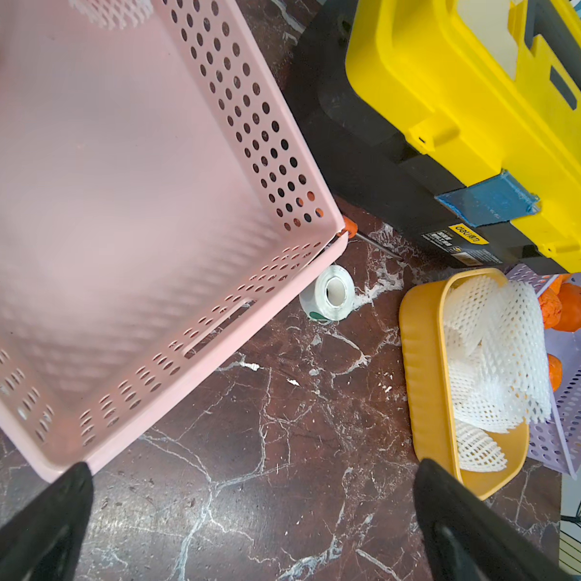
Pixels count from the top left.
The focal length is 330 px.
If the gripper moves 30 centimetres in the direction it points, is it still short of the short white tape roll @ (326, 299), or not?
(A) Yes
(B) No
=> B
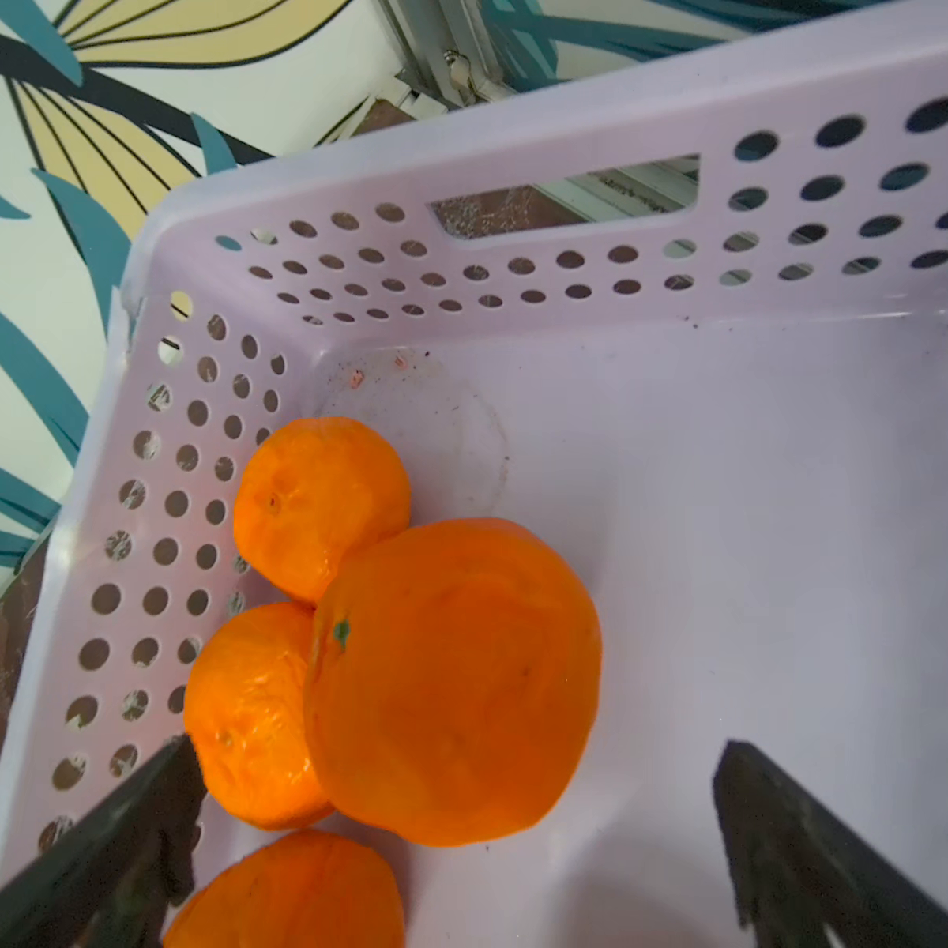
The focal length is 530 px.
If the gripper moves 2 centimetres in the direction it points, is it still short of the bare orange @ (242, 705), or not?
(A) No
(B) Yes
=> B
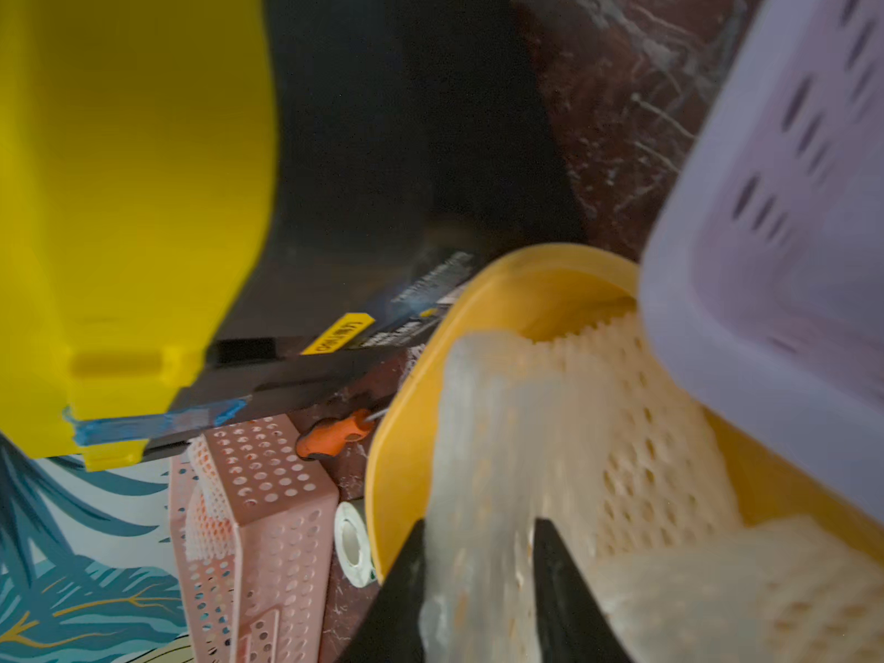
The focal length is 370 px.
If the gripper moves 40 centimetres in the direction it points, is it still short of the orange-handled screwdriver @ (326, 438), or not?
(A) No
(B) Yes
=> A
